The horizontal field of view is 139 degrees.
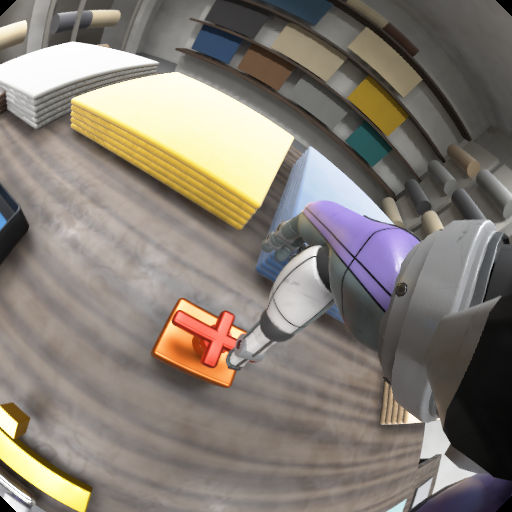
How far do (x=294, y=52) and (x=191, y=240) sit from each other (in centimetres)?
307.4

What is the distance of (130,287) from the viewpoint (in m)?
0.248

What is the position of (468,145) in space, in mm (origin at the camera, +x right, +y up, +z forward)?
(3042, 1582, 1603)

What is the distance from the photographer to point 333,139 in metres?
2.528

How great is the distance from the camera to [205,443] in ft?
0.630

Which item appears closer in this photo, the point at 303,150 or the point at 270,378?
the point at 270,378

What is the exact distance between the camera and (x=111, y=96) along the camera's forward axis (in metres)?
0.285

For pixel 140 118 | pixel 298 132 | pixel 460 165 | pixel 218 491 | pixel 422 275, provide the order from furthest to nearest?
1. pixel 298 132
2. pixel 460 165
3. pixel 140 118
4. pixel 218 491
5. pixel 422 275

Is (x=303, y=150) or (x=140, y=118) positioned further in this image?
(x=303, y=150)

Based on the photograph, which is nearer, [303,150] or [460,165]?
[460,165]

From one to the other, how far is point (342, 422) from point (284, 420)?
147mm

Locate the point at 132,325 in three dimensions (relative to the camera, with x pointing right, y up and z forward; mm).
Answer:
(-157, -88, 227)

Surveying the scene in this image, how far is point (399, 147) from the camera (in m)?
2.454

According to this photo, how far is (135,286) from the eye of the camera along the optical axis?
0.252 m

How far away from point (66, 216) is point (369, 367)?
0.670 meters

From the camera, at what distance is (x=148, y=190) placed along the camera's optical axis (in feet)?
1.087

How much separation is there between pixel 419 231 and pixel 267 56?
3067 millimetres

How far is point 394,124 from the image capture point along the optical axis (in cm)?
210.2

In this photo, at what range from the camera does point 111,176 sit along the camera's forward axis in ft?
0.991

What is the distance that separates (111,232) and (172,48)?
477.6 cm

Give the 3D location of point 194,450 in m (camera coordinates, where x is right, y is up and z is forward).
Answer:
(-0.079, -0.248, 0.180)

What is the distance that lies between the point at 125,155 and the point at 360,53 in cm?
309.7

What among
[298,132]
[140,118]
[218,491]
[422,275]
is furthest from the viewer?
[298,132]
